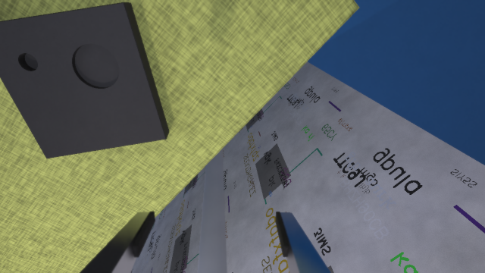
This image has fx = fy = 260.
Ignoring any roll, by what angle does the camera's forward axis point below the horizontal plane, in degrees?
63

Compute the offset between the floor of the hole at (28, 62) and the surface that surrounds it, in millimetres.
6

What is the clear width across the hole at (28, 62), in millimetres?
11

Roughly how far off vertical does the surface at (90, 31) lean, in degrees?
90

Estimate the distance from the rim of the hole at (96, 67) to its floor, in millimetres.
4

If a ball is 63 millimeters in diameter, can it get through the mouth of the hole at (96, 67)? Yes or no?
No.

